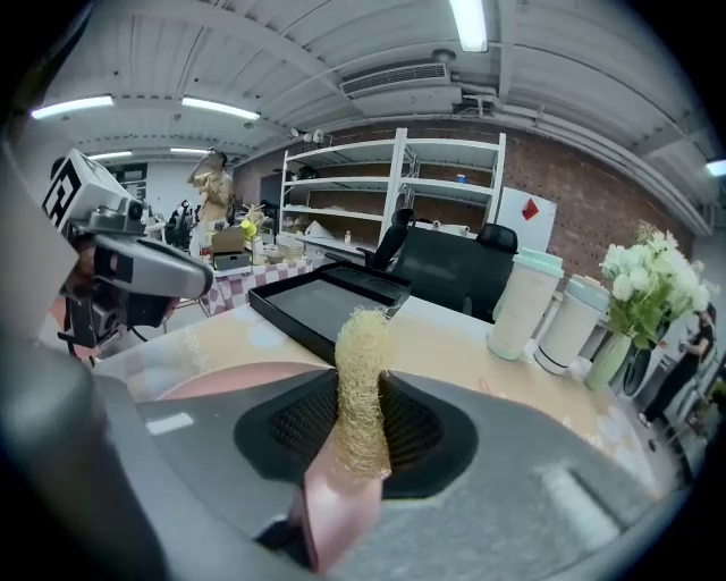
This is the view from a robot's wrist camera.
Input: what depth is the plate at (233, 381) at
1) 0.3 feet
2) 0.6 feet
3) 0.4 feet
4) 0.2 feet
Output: 3
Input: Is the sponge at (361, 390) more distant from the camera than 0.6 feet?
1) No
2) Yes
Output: 1
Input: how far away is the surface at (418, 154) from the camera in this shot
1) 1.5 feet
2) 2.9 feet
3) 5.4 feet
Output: 3
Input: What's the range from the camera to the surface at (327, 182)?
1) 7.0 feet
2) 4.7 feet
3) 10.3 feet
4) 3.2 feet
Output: 1
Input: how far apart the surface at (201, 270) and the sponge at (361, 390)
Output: 0.5 feet
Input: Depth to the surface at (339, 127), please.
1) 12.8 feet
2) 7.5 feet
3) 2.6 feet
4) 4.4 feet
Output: 2
